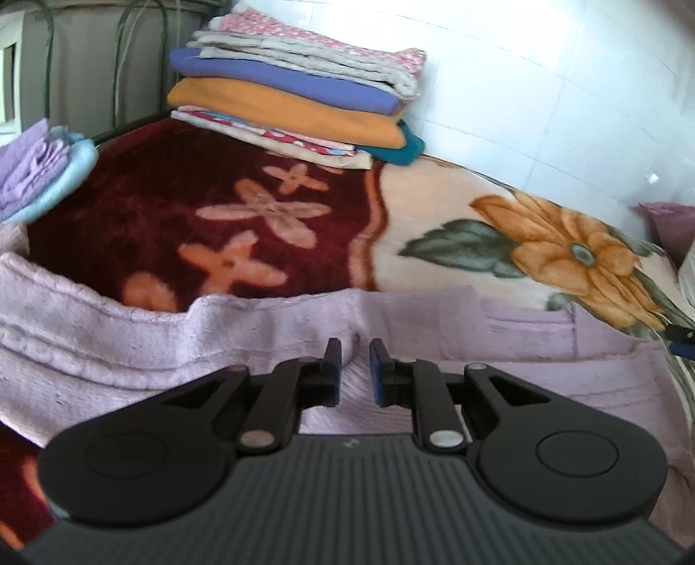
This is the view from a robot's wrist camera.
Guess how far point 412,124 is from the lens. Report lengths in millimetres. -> 748 mm
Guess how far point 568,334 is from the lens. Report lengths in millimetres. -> 296 mm
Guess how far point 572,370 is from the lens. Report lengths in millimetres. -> 235 mm
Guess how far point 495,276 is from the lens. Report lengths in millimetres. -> 392 mm
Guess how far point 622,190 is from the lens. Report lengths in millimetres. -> 727 mm
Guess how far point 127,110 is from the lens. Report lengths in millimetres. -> 440 mm
